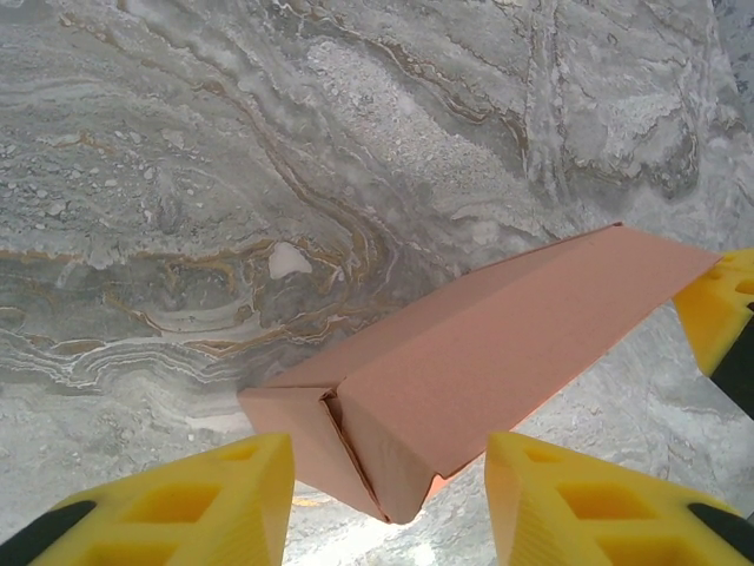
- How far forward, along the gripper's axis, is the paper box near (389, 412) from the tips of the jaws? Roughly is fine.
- about 1 in
